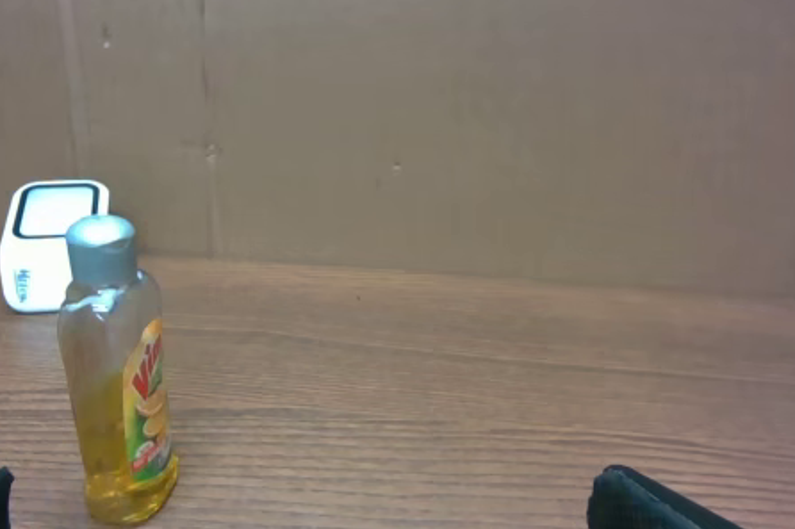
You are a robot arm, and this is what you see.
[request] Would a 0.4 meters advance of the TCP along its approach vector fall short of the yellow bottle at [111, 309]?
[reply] no
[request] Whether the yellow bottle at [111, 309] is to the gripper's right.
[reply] no
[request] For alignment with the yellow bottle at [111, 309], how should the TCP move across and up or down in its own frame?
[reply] left by 0.096 meters; down by 0.053 meters
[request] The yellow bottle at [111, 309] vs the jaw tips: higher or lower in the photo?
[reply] higher
